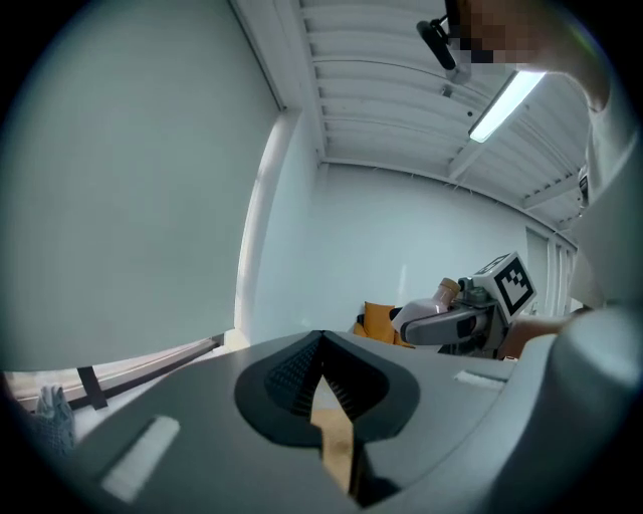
Taking 1 m as the threshold, is the spot at (433, 215) beyond it from the camera? (Y/N)
Answer: Y
Given 3 m, is the spot at (340, 279) nearer the camera than that? (Y/N)
Answer: Y
How far back from the lens is the spot at (194, 326)? Give it in metres.
Answer: approx. 0.63 m
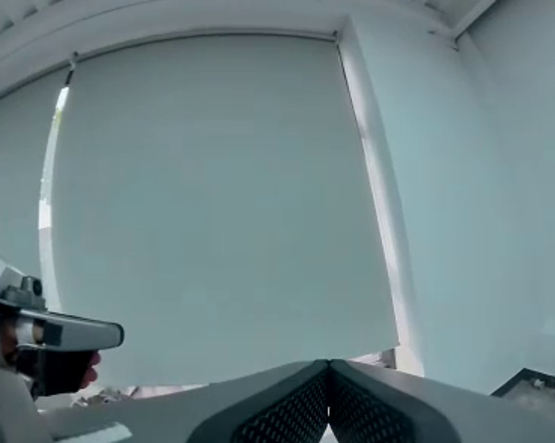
Taking 0.6 m as the threshold, is the spot at (312, 281) beyond it from the camera? (Y/N)
Answer: Y
Given 1.9 m, is the spot at (167, 368) nearer the camera than that? (Y/N)
Answer: Y
How far back from the lens is the spot at (310, 337)? Give it in metres.
Answer: approx. 0.92 m
